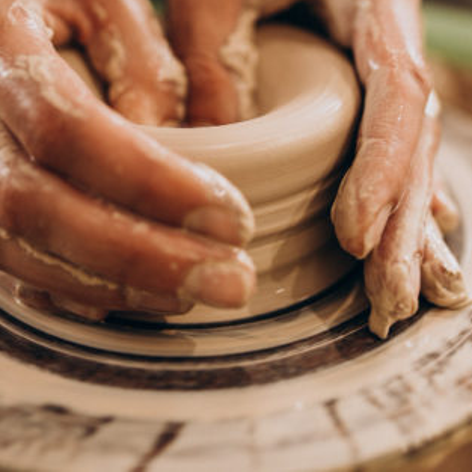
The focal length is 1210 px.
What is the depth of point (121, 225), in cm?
33.5
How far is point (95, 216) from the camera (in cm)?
33.5
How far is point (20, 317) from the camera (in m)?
0.378
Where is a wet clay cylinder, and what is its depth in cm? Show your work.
Location: (275, 169)
Edges: (208, 320), (326, 42)
Size in the image = √((326 - 208)² + (320 - 42)²) = 302 px
Real size ≈ 9.5 cm
Distance from the camera = focal length × real size / size in the image = 1210 × 9.5 / 302 = 38.1 cm
